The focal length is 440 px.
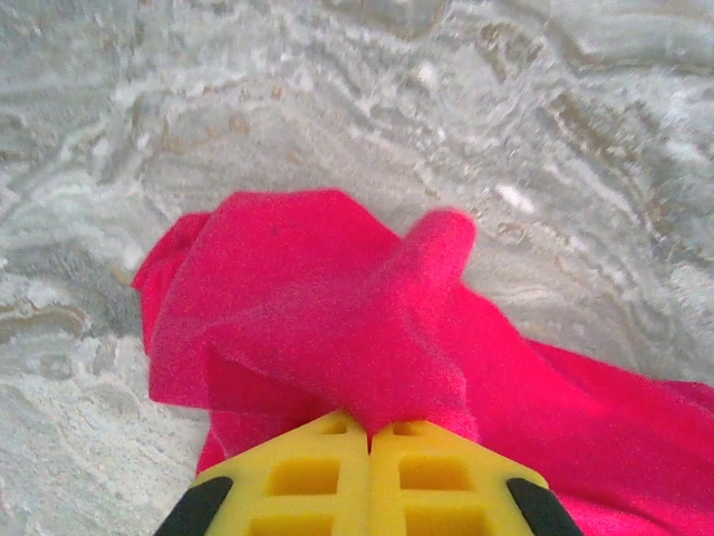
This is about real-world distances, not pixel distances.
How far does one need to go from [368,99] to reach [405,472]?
28.2cm

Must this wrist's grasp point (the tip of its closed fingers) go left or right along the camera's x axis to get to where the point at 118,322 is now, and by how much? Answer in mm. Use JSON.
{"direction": "left", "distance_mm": 148}

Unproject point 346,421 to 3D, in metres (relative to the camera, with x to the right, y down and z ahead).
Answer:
(-0.003, 0.029, 0.083)

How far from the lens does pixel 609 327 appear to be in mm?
313

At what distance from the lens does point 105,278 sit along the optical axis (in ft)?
0.86

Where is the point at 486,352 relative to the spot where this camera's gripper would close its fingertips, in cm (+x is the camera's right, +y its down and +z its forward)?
(7.5, 1.6, 17.6)

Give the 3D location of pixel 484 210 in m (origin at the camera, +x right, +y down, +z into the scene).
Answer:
(0.087, -0.041, 0.310)

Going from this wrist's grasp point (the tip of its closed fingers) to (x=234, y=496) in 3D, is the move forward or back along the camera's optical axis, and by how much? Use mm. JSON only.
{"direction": "back", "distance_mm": 33}

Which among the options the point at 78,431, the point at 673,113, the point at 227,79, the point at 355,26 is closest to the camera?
the point at 78,431

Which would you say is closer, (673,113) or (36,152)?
(36,152)

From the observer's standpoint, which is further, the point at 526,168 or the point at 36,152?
the point at 526,168

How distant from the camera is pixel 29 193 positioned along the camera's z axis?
0.864 ft

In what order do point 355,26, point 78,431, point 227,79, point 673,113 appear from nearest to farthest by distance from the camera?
1. point 78,431
2. point 227,79
3. point 355,26
4. point 673,113

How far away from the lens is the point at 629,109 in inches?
13.49

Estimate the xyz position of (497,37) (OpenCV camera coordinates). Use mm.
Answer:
(103, -177, 332)

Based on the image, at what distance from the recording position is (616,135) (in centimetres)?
33.7

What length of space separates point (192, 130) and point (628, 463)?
1.109 feet

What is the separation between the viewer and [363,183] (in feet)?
0.98

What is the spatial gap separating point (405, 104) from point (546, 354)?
0.20 m

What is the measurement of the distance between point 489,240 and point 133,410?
25.2 centimetres

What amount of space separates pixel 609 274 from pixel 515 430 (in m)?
0.14

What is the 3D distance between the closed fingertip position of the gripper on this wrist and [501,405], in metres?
0.19

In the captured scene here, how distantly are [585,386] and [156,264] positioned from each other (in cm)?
27.8

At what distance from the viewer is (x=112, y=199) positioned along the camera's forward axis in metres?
0.27

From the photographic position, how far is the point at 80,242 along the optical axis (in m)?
0.26

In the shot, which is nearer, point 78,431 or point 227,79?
point 78,431

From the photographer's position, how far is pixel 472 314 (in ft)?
0.92
